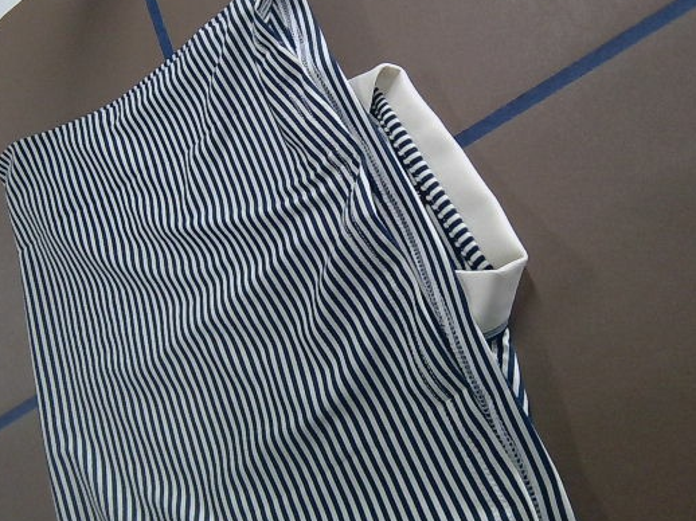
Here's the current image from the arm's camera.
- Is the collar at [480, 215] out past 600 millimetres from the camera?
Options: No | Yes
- No
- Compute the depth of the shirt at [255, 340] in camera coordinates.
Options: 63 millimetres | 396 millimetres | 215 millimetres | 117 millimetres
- 396 millimetres
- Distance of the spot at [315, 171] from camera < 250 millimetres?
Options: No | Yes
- No
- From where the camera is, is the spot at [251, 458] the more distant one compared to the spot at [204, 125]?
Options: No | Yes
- No
